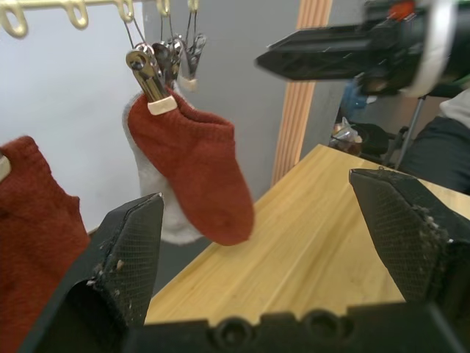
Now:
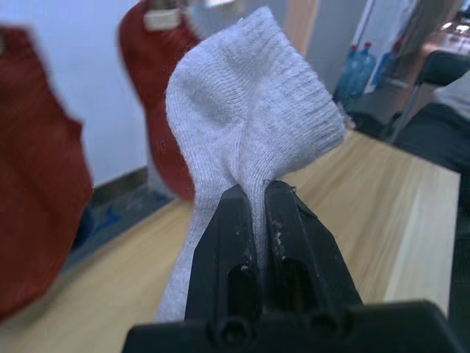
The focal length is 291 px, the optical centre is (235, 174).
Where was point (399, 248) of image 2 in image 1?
hidden
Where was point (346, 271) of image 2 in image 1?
on the gripper
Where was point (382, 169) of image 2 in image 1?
hidden
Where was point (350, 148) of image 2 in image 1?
hidden
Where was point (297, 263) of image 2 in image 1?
on the gripper
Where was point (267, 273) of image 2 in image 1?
on the gripper
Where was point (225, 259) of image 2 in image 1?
on the gripper
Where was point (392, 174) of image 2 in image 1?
hidden
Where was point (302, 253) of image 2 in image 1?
on the gripper
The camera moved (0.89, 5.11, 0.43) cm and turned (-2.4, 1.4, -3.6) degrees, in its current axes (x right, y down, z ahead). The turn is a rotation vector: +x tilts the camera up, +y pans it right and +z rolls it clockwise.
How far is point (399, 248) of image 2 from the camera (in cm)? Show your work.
In image 1: hidden, so can't triangulate
Depth ≈ 34.6 cm
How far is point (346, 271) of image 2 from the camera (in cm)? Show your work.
In image 1: it moves with the camera, so can't triangulate
Depth ≈ 6.2 cm
